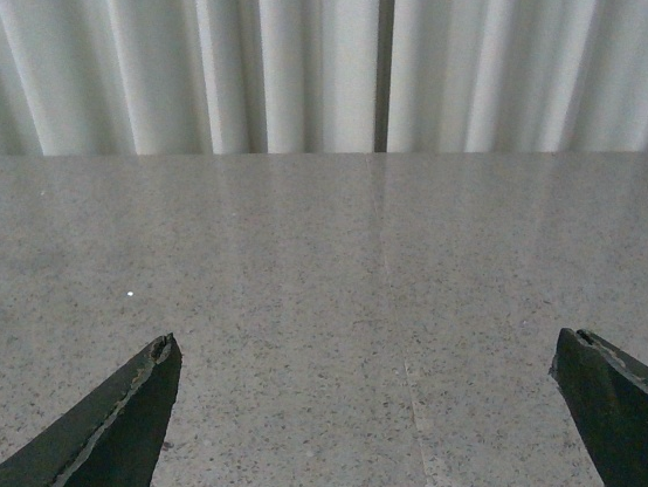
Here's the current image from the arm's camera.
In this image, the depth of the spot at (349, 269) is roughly 41.5 centimeters.
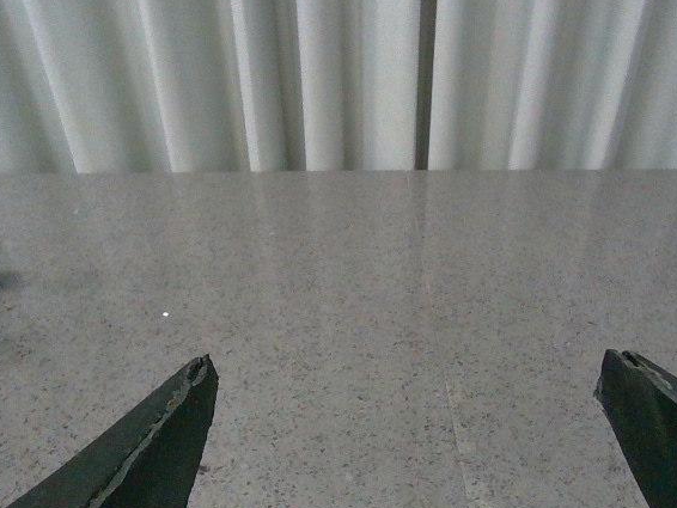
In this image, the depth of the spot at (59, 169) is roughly 75.4 centimeters.
